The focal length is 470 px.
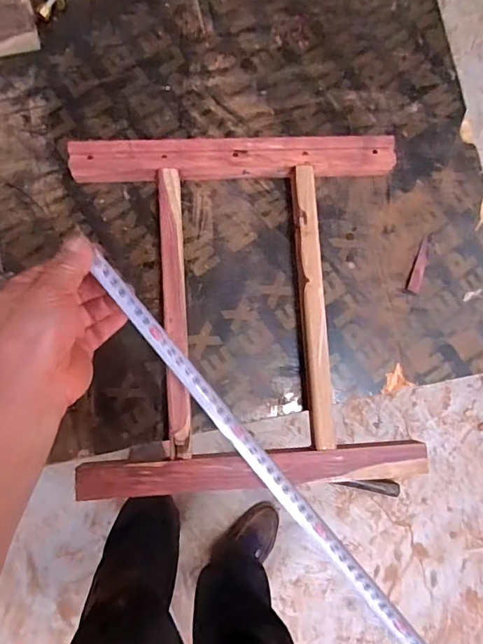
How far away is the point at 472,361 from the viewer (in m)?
0.49

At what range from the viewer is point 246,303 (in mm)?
484

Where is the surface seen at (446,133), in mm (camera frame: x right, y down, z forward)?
(224, -205, 511)

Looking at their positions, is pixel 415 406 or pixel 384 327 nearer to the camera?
pixel 384 327

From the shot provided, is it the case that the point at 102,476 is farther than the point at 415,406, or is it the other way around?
the point at 415,406

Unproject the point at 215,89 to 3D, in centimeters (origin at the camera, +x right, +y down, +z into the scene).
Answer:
(-2.8, -25.0, 50.3)

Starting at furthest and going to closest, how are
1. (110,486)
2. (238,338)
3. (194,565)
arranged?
(194,565), (238,338), (110,486)

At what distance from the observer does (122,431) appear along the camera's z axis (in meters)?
0.46

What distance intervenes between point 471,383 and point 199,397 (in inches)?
41.27

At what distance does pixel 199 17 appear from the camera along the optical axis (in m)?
0.51

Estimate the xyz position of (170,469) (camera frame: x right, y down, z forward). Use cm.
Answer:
(-6.5, 13.6, 43.2)

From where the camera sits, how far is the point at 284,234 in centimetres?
48.9

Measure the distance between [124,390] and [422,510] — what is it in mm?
995

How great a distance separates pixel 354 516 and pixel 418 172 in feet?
2.97

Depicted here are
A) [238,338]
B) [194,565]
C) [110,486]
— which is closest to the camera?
[110,486]

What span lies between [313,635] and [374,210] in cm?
107.4

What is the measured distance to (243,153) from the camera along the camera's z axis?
1.549ft

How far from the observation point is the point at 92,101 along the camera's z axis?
1.602 feet

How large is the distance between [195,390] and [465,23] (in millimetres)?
1382

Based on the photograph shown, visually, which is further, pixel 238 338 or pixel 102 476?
pixel 238 338

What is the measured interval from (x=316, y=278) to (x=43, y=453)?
11.21 inches

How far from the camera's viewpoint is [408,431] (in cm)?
119.6

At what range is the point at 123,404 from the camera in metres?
0.46
